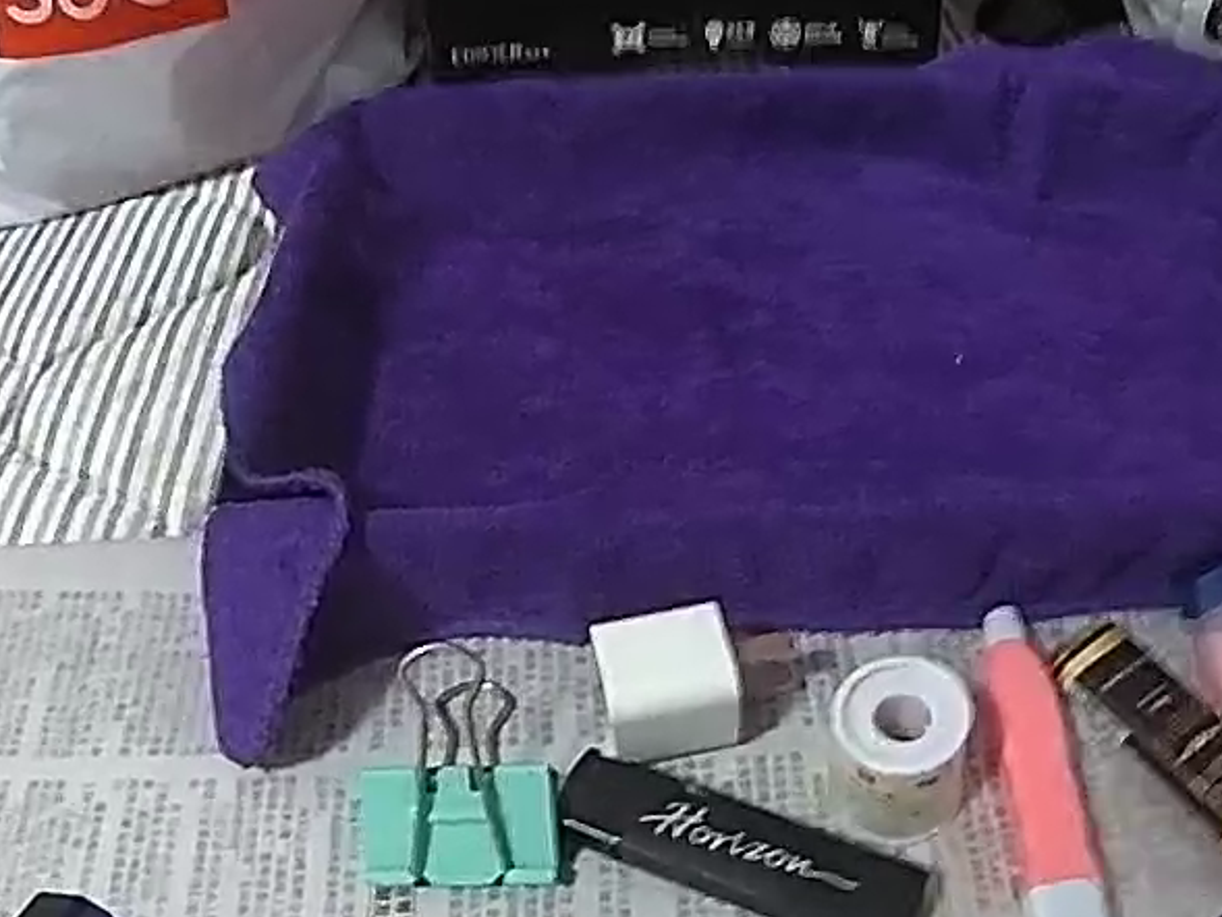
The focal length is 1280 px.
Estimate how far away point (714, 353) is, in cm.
37.1
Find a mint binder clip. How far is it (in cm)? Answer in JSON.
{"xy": [459, 806], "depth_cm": 26.2}
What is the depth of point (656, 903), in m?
0.26
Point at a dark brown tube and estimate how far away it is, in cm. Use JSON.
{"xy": [1200, 749], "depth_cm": 26.9}
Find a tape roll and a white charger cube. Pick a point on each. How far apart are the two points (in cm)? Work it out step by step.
Tape roll: at (901, 739), depth ≈ 26.7 cm
White charger cube: at (667, 683), depth ≈ 27.1 cm
Difference across the image ≈ 5.1 cm
Depth difference = 27.1 − 26.7 = 0.4 cm
Straight-line distance = √(difference across the image² + depth difference²) = √(5.1² + 0.4²) = 5.1 cm
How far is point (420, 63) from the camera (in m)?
0.50
